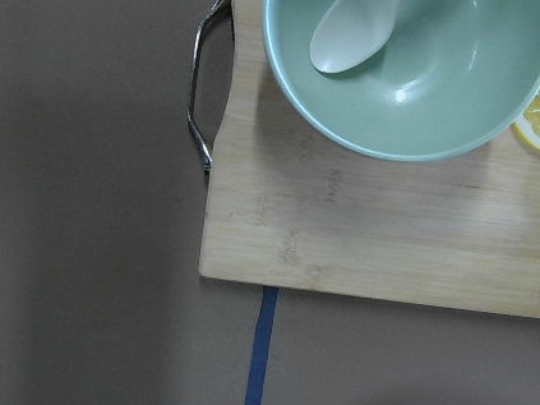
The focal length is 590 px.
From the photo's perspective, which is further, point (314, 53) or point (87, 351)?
point (87, 351)

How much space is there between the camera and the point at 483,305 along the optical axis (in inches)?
13.92

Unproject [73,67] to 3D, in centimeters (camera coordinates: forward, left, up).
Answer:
(34.7, 11.5, 7.9)

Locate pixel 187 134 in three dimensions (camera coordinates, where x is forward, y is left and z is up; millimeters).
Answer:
(350, 49, 40)

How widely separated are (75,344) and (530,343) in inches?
10.81

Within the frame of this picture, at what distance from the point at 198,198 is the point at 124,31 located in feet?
0.351

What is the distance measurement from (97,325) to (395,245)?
183 mm

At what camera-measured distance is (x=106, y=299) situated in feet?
1.176

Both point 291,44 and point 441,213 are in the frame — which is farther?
point 441,213

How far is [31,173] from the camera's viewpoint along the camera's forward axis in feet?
1.156

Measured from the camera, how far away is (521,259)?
351 mm

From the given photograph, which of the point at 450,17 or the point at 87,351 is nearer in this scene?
the point at 450,17

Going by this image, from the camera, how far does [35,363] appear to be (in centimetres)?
36.2

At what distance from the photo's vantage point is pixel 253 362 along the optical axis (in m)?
0.361

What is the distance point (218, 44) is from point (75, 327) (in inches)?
7.41

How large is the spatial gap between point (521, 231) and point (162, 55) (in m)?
0.238

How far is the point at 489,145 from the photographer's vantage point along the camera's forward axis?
34.6 cm

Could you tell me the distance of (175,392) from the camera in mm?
363

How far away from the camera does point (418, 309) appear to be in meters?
0.358

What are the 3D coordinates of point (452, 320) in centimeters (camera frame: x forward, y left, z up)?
(35.9, -11.1, -7.1)

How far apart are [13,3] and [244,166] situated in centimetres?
16.4
